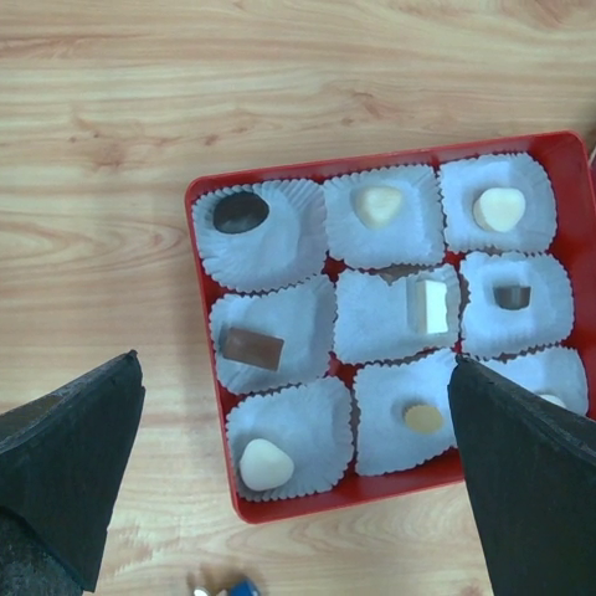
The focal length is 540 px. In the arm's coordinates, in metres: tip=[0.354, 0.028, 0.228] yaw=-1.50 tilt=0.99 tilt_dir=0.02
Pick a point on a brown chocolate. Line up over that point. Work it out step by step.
Brown chocolate: at (252, 348)
Where the gripper would land: (270, 360)
Gap right in the picture ≈ -0.011 m
Gap up in the picture ≈ 0.008 m
Picture right, in the arm's axes = (cos(yaw), sin(yaw)) = (cos(-1.50), sin(-1.50)) = (0.071, -0.997)
Picture up, in the arm's axes = (-sin(yaw), cos(yaw)) = (0.997, 0.071)
Move = gap right · picture right + gap up · picture up = -0.011 · (0.071, -0.997) + 0.008 · (0.997, 0.071) = (0.007, 0.012) m
New position = tip + move = (0.354, 0.028) + (0.007, 0.012) = (0.361, 0.040) m
Distance to move = √(0.007² + 0.012²) = 0.014 m
Lined up to begin with (within 0.02 m)? 0.014 < 0.02, so yes
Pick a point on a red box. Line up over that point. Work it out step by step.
Red box: at (555, 148)
Where the gripper would land: (270, 360)
Gap right in the picture ≈ 0.185 m
Gap up in the picture ≈ 0.142 m
Picture right, in the arm's axes = (cos(yaw), sin(yaw)) = (cos(-1.50), sin(-1.50)) = (0.071, -0.997)
Picture up, in the arm's axes = (-sin(yaw), cos(yaw)) = (0.997, 0.071)
Move = gap right · picture right + gap up · picture up = 0.185 · (0.071, -0.997) + 0.142 · (0.997, 0.071) = (0.155, -0.174) m
New position = tip + move = (0.354, 0.028) + (0.155, -0.174) = (0.509, -0.146) m
Distance to move = √(0.155² + (-0.174)²) = 0.233 m
Lined up to begin with (within 0.02 m)? 0.233 ≥ 0.02, so no
